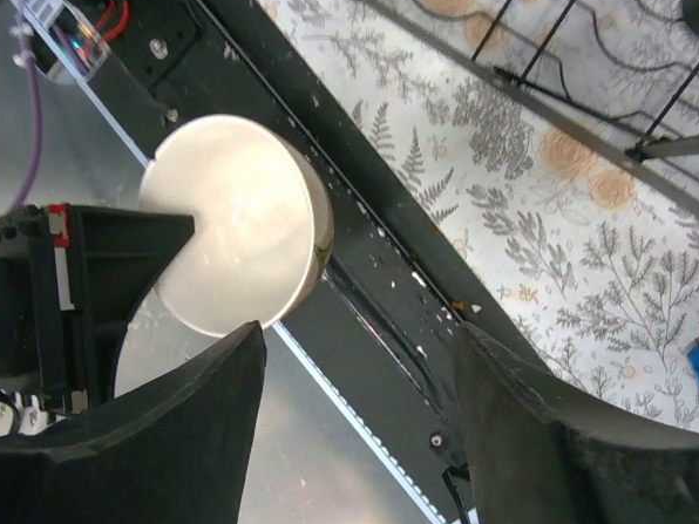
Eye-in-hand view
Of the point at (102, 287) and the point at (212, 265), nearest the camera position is the point at (102, 287).
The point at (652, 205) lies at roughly 0.355 metres from the camera.
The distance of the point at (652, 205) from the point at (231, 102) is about 0.332 metres.
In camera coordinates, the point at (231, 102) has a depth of 0.421 metres.
